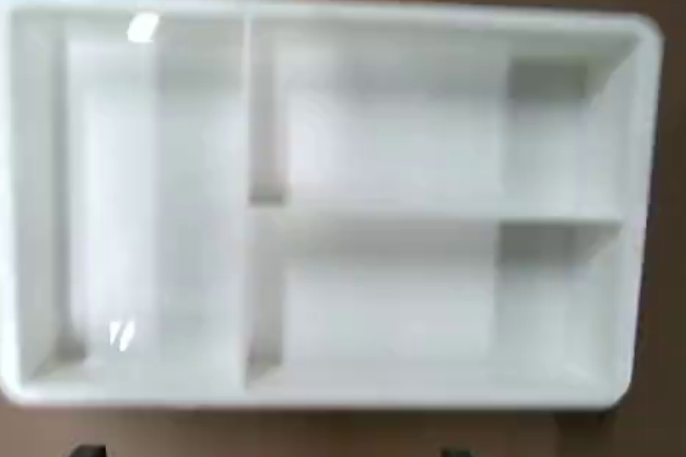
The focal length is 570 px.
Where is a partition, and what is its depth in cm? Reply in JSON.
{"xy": [319, 197], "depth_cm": 23.5}
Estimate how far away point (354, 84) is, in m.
0.230
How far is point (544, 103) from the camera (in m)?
0.235
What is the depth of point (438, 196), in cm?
23.7
